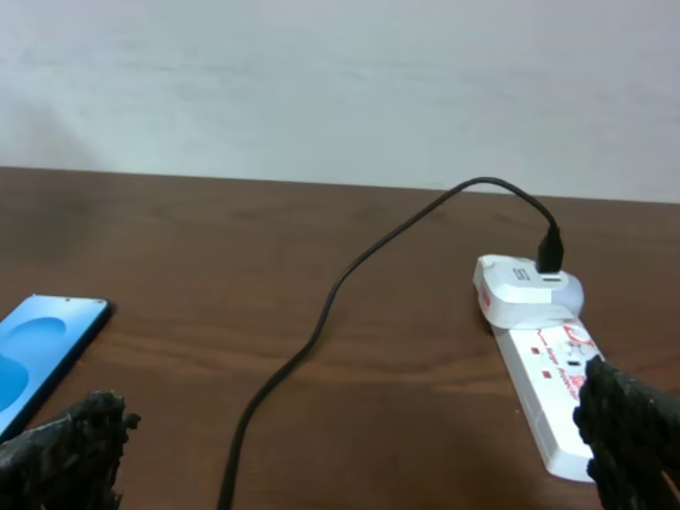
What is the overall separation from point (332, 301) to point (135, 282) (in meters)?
0.175

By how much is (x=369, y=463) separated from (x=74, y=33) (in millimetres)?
580

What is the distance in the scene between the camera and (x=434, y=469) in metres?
0.263

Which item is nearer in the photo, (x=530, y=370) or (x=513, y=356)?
(x=530, y=370)

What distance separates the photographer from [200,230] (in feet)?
1.587

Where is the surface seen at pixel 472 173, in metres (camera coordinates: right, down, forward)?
(0.171, -0.105, 0.595)

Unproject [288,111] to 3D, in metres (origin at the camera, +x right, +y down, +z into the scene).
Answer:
(-0.064, -0.179, 0.569)

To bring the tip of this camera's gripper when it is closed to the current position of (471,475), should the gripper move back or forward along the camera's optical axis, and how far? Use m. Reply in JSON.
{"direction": "forward", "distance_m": 0.167}

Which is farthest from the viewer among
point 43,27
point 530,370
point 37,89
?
point 37,89

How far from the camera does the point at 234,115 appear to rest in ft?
1.892

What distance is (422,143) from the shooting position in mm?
579

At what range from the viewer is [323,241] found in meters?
0.476

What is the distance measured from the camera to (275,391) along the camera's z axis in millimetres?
306

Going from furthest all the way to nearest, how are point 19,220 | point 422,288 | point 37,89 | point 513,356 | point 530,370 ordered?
point 37,89
point 19,220
point 422,288
point 513,356
point 530,370

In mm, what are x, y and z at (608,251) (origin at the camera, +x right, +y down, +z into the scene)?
(283, -4, 487)

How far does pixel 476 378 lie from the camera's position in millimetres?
325

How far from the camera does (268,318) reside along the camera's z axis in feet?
1.214

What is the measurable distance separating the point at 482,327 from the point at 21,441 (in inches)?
13.52

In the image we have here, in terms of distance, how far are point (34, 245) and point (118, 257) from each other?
0.294 ft

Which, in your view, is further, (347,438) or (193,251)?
(193,251)

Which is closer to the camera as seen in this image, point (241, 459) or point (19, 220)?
point (241, 459)

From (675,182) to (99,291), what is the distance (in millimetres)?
674

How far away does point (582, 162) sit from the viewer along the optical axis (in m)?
0.580

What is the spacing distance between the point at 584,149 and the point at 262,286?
1.434 feet

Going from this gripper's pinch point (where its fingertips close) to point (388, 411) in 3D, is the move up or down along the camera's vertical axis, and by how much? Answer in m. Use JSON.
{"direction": "down", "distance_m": 0.067}

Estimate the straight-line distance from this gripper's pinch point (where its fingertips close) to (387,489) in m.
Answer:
0.185

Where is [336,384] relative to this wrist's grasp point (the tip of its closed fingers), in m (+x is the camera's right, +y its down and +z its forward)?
(-0.001, 0.054, 0.219)
